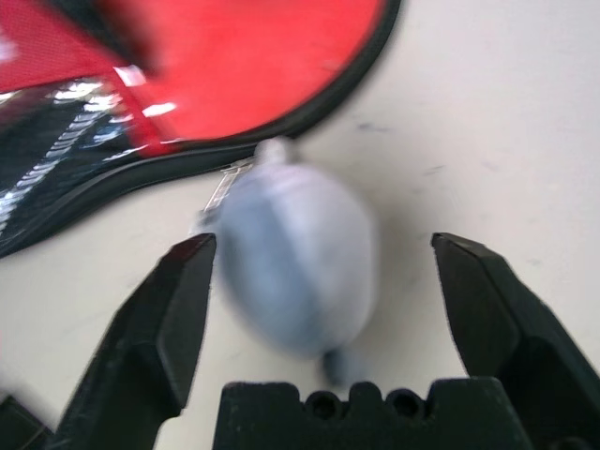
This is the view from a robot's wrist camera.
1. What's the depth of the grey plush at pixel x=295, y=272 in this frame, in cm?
~13.5 centimetres
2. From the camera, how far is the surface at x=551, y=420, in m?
~0.073 metres
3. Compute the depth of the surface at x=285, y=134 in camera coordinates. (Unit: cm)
~18.8 centimetres
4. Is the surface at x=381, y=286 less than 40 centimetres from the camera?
Yes
